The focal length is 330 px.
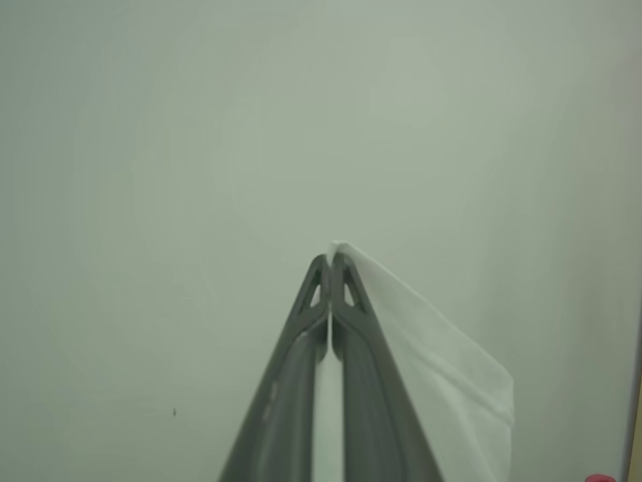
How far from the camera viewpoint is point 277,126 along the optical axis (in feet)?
1.490

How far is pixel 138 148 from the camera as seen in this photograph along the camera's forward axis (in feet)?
1.280

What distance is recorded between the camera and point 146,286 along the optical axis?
1.294 ft

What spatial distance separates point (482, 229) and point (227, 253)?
460 mm

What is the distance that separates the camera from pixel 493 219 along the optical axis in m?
0.612

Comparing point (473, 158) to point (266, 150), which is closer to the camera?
point (266, 150)

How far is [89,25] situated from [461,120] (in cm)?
56.7

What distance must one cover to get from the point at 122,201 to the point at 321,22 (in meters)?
0.379

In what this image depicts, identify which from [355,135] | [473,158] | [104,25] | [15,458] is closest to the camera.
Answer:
[15,458]

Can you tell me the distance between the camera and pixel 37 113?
35.1 centimetres

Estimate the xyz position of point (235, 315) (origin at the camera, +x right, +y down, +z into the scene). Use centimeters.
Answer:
(-11.7, 10.2, 43.7)

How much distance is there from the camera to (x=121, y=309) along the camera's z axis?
38.2 centimetres

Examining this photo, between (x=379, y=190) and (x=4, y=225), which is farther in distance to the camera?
(x=379, y=190)

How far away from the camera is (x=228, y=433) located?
42.6 cm

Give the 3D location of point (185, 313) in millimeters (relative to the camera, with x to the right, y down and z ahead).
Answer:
(-174, 93, 413)

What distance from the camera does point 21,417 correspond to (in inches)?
12.89

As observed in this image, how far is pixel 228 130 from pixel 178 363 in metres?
0.308

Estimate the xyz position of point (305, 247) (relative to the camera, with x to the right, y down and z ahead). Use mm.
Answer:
(-23, 9, 465)

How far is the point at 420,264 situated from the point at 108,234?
0.450 metres

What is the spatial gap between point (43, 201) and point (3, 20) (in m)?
0.201

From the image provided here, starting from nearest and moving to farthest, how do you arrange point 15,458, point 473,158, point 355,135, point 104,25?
point 15,458, point 104,25, point 355,135, point 473,158

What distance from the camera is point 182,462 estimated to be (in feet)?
1.303

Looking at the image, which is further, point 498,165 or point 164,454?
point 498,165
